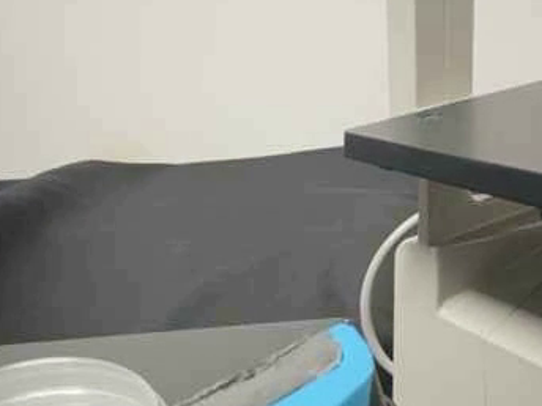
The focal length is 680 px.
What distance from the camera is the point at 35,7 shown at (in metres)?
1.09

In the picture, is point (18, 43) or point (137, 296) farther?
point (18, 43)

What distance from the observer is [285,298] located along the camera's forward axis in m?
0.62

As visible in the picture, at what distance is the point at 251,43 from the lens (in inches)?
42.46

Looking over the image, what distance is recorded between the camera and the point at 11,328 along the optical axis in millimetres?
636

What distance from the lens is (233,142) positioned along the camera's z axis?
1.14 metres

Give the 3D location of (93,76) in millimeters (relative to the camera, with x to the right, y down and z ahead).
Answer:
(-285, -202, 1121)

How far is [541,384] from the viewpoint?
25.9 centimetres

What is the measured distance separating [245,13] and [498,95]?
2.569 feet

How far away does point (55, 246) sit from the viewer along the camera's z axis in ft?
2.66

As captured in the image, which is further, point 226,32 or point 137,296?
point 226,32

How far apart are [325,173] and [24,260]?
0.40 m

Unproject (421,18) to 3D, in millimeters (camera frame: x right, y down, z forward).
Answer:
(69, -84, 325)

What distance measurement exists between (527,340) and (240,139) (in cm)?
89.4

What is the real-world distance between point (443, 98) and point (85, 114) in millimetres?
901

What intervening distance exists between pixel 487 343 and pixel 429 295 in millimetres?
44

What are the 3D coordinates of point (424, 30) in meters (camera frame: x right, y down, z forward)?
(0.071, -0.079, 0.327)

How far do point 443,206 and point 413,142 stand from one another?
0.06 metres

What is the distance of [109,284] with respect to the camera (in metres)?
0.70

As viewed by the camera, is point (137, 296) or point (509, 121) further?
point (137, 296)

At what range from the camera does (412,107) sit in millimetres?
333

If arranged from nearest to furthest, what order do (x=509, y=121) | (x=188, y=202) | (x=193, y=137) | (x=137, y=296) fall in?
1. (x=509, y=121)
2. (x=137, y=296)
3. (x=188, y=202)
4. (x=193, y=137)

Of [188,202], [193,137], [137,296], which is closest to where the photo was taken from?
[137,296]
